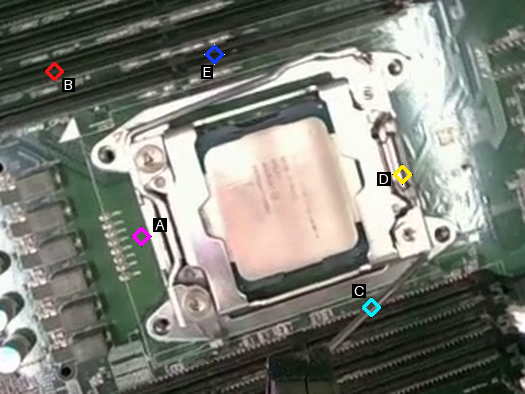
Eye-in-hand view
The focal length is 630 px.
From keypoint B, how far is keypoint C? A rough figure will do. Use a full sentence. Keypoint C lies at a distance from keypoint B of about 122 mm.
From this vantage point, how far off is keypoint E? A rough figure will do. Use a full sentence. The range from the camera to keypoint E is 189 mm.
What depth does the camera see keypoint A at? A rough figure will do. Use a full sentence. Relative to the camera, keypoint A sits at a depth of 196 mm.
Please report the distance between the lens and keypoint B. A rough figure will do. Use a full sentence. The z-distance from the camera to keypoint B is 185 mm.
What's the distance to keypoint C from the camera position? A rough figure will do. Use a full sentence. Looking through the camera, keypoint C is about 204 mm away.
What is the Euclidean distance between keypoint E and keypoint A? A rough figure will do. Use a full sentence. The 3D distance between keypoint E and keypoint A comes to 60 mm.
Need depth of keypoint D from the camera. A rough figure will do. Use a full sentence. The z-distance from the camera to keypoint D is 197 mm.
